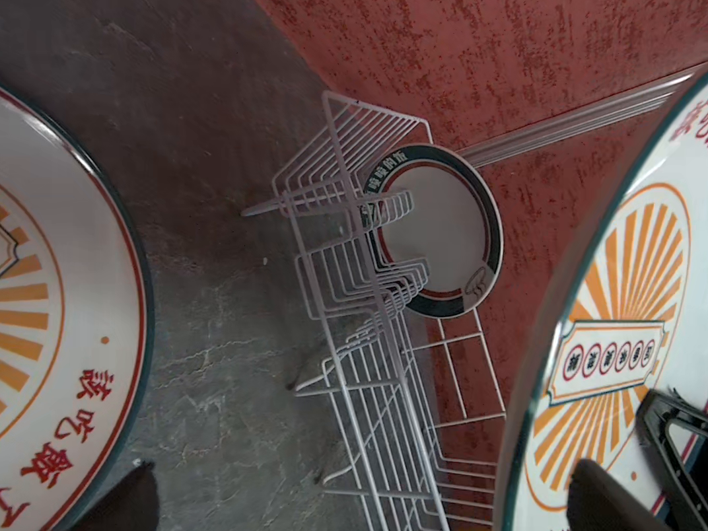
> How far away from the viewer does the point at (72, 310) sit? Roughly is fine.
23 cm
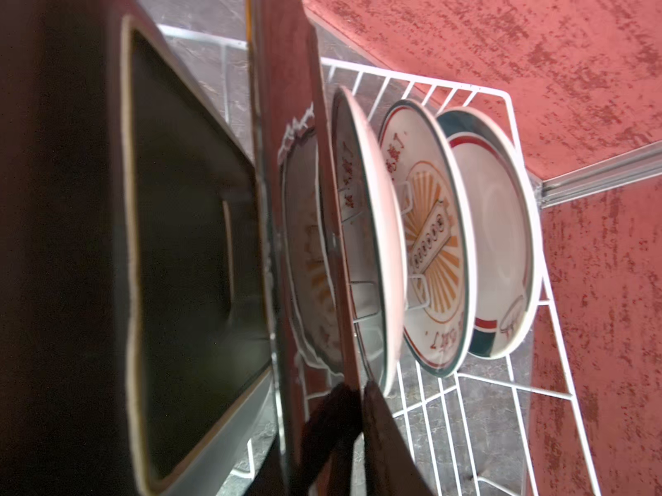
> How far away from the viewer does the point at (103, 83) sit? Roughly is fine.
8 cm
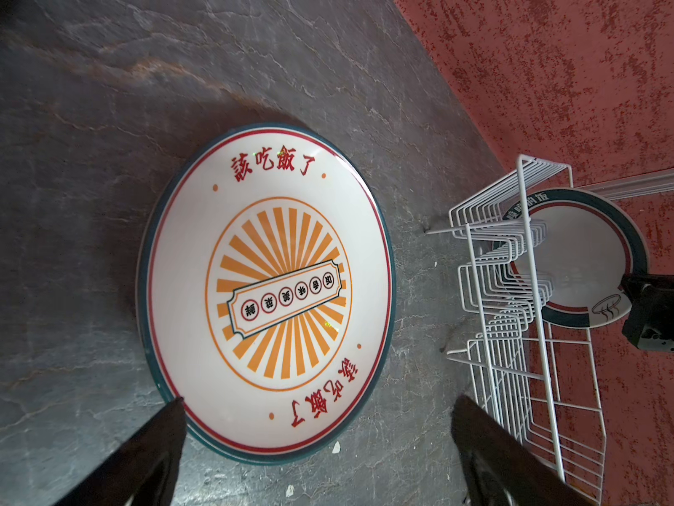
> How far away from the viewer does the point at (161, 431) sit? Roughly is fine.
8 cm
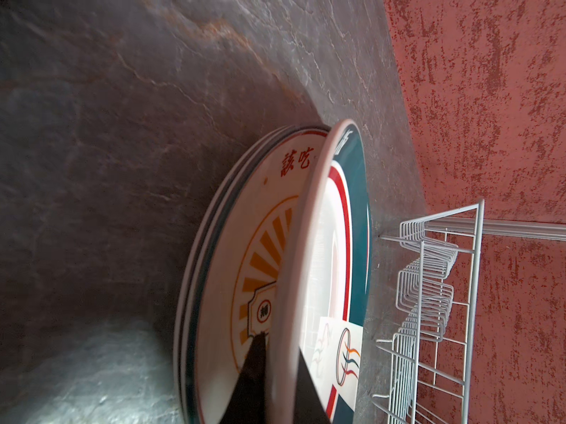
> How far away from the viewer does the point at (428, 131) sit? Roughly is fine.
52 cm
